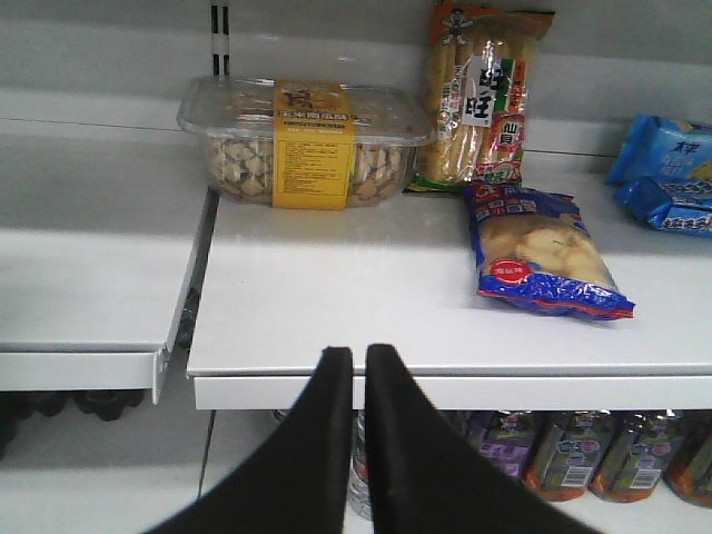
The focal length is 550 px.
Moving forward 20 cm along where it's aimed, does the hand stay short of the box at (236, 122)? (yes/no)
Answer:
yes
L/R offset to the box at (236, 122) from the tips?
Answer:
The off-center distance of the box at (236, 122) from the gripper centerline is 0.102 m left.
